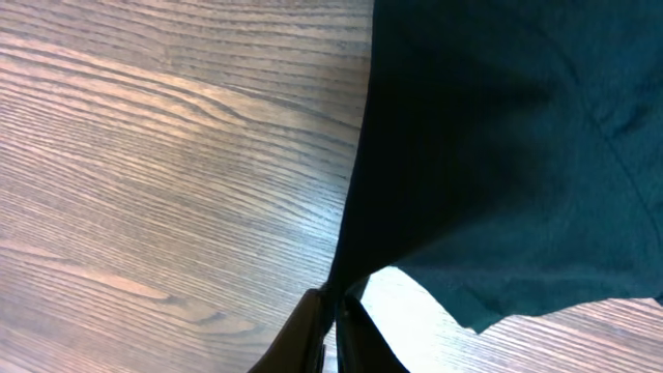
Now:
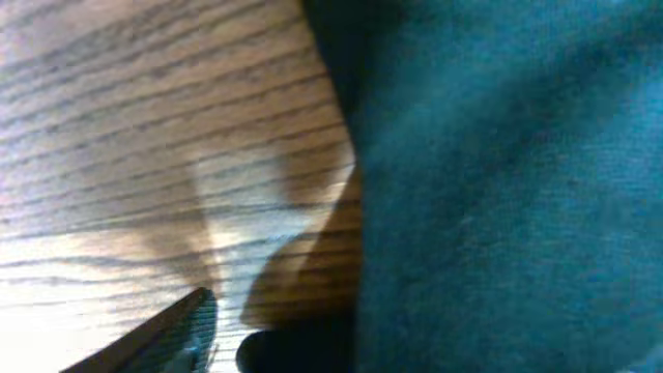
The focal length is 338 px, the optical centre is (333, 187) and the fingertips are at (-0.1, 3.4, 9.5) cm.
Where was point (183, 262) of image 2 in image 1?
[263, 126]
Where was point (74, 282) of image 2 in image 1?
[205, 113]
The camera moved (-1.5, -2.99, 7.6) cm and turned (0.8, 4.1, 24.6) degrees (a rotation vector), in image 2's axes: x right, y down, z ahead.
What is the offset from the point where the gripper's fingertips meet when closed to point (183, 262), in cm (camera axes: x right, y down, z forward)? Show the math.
Match in image 1: (263, 126)
Lens distortion: small
Without the rotation = (263, 126) rotated by (-0.8, -4.1, -24.6) degrees = (220, 170)
Shift in y = 170 - 262 = -92 px
Pixels from centre = 170 - 187 = -17 px
Depth = (focal length · move down - pixels from centre · move ahead) / shift = (338 · (-2.99) - (-17) · 7.6) / (-92) = (-1010.62 - (-129.2)) / (-92) = -881.42 / (-92) = 9.6 cm
Right of the camera = (x - centre x) · depth / focal length = (183 - 333) · 9.6 / 338 = -4.3 cm
Down from the camera = (y - centre y) · depth / focal length = (262 - 187) · 9.6 / 338 = 2.1 cm
Offset = (right, down, depth) - fingertips = (-4.3, 2.1, 9.6) - (-0.1, 3.4, 9.5) = (-4.2, -1.3, 0.1) cm
Between the fingers? maybe
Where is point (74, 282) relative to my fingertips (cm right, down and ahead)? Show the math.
Match in image 1: (205, 113)
Lens distortion: small
Without the rotation = (205, 113) rotated by (-0.8, -4.1, -24.6) degrees = (158, 182)
Shift in y = 182 - 282 = -100 px
Pixels from centre = 182 - 187 = -5 px
Depth = (focal length · move down - pixels from centre · move ahead) / shift = (338 · (-2.99) - (-5) · 7.6) / (-100) = (-1010.62 - (-38)) / (-100) = -972.62 / (-100) = 9.7 cm
Right of the camera ≈ -7.6 cm
Down from the camera ≈ 2.8 cm
Offset = (right, down, depth) - fingertips = (-7.6, 2.8, 9.7) - (-0.1, 3.4, 9.5) = (-7.5, -0.6, 0.2) cm
Between the fingers? no
